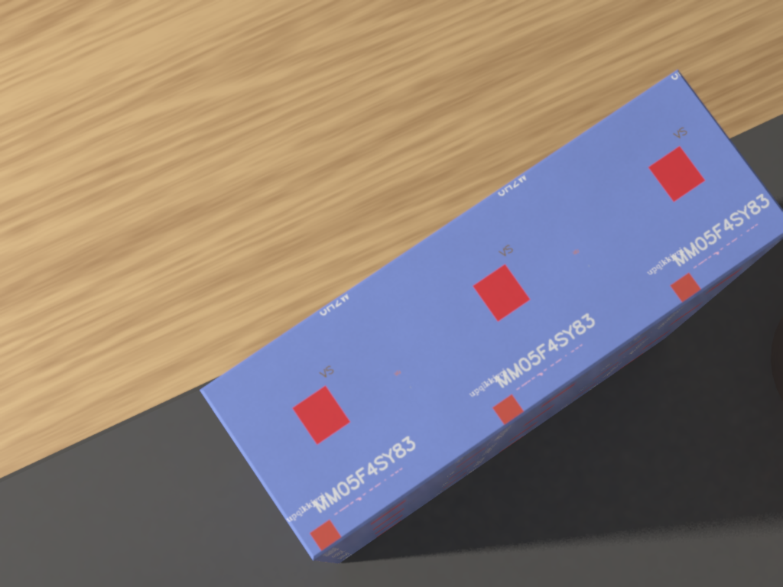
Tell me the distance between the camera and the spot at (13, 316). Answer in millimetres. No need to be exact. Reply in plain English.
The spot at (13, 316) has a depth from the camera of 1475 millimeters.
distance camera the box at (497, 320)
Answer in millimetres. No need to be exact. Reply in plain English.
The box at (497, 320) appears at a camera distance of 412 millimeters.
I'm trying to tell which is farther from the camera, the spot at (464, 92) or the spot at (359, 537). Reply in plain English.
Of the spot at (464, 92) and the spot at (359, 537), the one sitting further away is the spot at (464, 92).
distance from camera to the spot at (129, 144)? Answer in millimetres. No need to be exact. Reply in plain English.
The distance from the camera to the spot at (129, 144) is 1505 millimeters.
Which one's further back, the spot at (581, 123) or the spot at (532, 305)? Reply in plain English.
For the spot at (581, 123) versus the spot at (532, 305), the deeper object is the spot at (581, 123).
